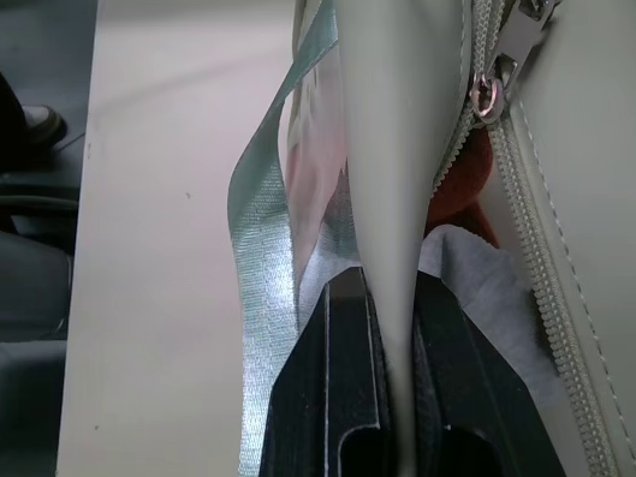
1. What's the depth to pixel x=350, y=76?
85 mm
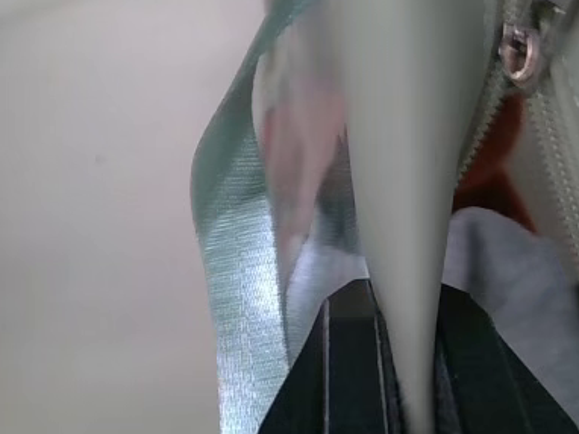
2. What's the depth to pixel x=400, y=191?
74 mm
